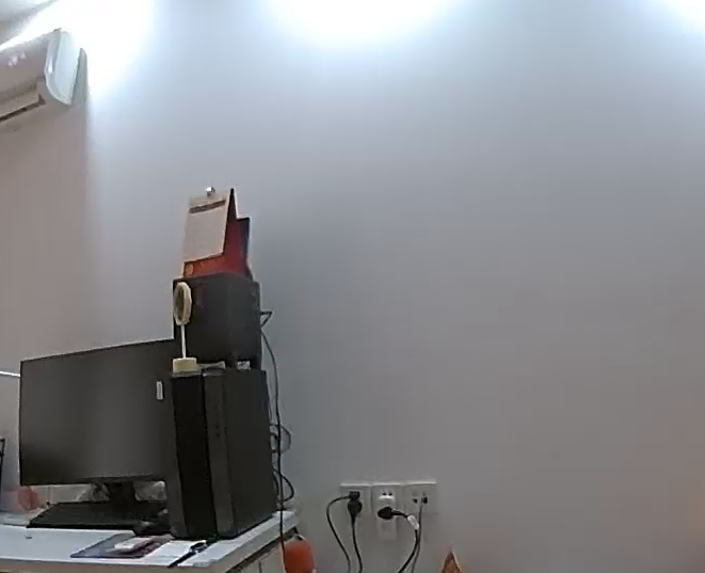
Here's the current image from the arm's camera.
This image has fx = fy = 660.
Q: Estimate how far the point at x=389, y=271 lies from the point at x=273, y=211 in the physical scene.
A: 1.2 feet
Q: Estimate how far from the lens the point at x=624, y=231 is.
A: 5.1 feet
Q: Camera distance of the point at x=389, y=271?
A: 5.6 feet
Q: How far from the camera would you say the point at x=644, y=99 is?
A: 5.3 feet
